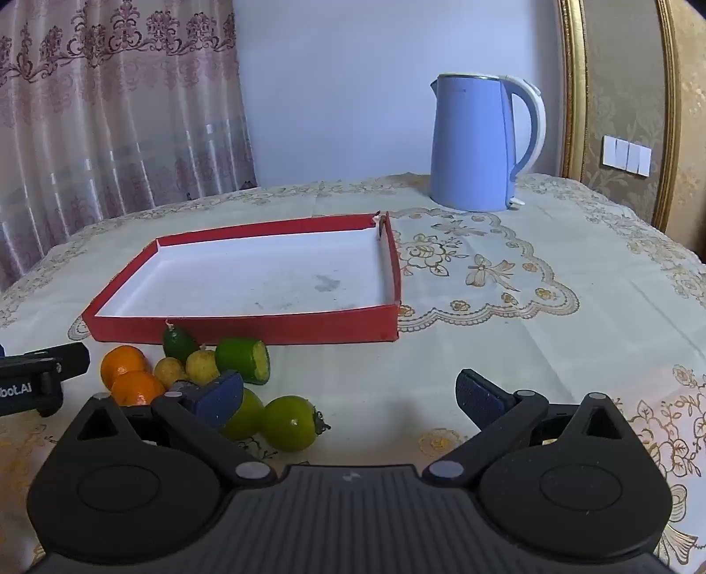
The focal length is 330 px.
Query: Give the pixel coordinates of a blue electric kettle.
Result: 475,144
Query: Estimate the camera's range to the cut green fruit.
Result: The cut green fruit sits about 215 mm away.
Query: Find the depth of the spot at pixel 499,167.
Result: Maybe 466 mm.
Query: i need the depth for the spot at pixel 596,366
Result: That's 208 mm.
